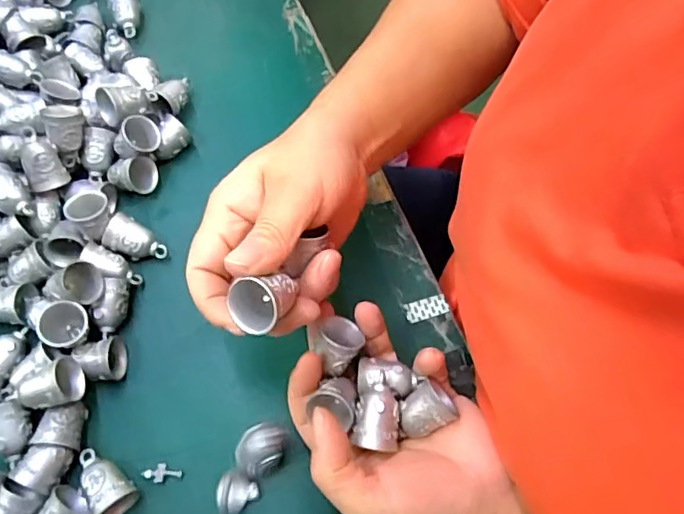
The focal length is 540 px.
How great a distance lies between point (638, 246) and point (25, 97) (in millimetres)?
389

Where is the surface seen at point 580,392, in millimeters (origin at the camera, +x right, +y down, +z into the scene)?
(90, 51, 203)

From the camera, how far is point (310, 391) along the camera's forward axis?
0.892 ft

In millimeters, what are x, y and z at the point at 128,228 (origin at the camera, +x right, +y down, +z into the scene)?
(-134, -18, 336)

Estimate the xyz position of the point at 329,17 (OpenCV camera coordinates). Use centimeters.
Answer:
(-3.3, -65.5, 147.1)

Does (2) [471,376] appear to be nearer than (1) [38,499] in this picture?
No

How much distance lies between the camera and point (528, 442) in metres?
0.223

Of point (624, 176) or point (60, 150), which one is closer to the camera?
point (624, 176)

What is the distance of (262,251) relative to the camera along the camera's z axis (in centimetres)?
23.3

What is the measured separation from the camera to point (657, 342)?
7.05 inches

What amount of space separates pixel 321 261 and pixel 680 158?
153 millimetres

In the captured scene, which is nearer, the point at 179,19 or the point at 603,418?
the point at 603,418

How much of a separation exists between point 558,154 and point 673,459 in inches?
4.75

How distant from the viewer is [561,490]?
8.09 inches

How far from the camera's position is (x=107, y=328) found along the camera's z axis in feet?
1.042

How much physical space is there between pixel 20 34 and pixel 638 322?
419 mm

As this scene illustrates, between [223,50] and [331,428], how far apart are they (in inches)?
12.74

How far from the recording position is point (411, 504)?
238 millimetres

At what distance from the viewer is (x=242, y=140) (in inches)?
15.98

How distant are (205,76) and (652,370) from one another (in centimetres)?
36.8

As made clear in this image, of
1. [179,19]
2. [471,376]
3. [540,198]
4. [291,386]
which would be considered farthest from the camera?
[179,19]

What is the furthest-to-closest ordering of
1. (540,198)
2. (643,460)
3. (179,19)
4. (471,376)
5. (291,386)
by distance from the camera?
(179,19) → (471,376) → (291,386) → (540,198) → (643,460)

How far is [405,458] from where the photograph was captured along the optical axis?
0.841 ft
